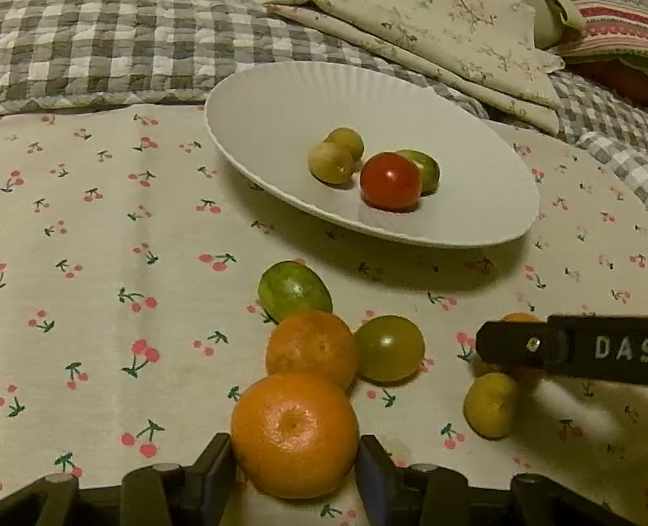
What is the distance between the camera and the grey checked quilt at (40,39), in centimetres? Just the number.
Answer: 29.9
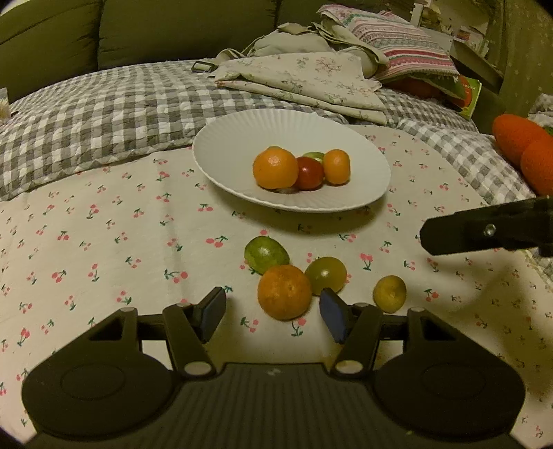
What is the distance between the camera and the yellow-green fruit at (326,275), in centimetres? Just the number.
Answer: 17.9
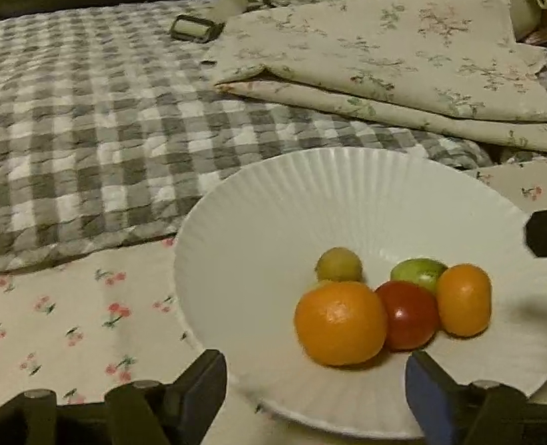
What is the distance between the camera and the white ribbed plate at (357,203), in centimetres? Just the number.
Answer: 32.0
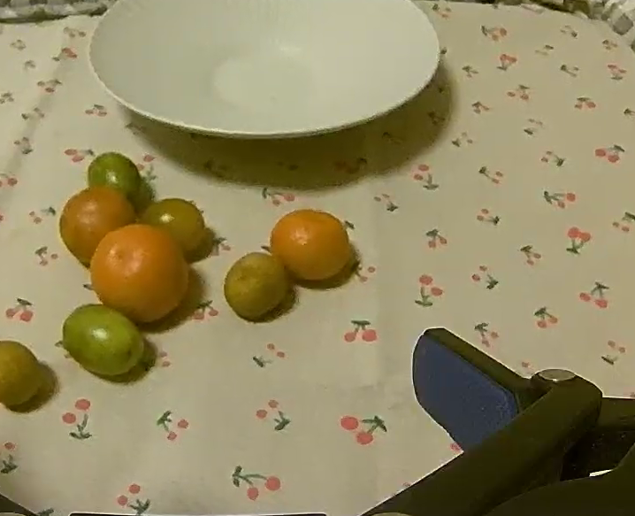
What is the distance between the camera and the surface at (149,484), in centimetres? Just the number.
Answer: 23.2
